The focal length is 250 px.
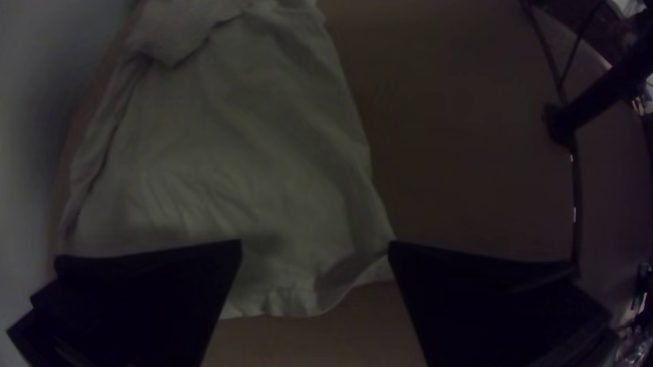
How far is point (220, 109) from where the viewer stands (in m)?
0.225

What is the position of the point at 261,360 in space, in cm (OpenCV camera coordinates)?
(-5.4, 15.3, 17.1)

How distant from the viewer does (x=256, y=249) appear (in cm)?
19.3

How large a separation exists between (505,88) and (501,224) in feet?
0.469

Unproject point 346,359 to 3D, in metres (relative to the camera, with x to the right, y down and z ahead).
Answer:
(0.018, 0.142, 0.166)

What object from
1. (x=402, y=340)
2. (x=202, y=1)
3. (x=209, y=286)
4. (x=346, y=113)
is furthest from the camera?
(x=202, y=1)

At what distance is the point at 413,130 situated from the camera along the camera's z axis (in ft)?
0.660

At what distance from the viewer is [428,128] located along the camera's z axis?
20.0 centimetres

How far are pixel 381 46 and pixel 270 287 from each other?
0.810ft

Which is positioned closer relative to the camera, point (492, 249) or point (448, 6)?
point (492, 249)

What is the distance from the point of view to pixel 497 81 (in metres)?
0.204

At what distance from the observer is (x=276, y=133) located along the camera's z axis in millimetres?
213

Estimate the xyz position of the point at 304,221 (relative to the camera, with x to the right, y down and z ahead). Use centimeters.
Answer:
(-1.7, 3.0, 19.4)

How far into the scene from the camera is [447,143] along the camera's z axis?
196mm

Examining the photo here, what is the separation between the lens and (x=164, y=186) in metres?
0.216

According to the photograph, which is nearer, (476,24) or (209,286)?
(209,286)

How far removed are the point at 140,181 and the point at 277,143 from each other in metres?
0.166

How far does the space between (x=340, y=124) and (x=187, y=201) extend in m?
0.157

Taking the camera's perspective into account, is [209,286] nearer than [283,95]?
Yes

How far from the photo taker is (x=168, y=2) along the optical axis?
0.991ft

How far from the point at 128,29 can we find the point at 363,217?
550mm

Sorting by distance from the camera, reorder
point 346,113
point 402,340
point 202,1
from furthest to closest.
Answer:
point 202,1 → point 346,113 → point 402,340

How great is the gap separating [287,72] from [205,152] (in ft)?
0.361
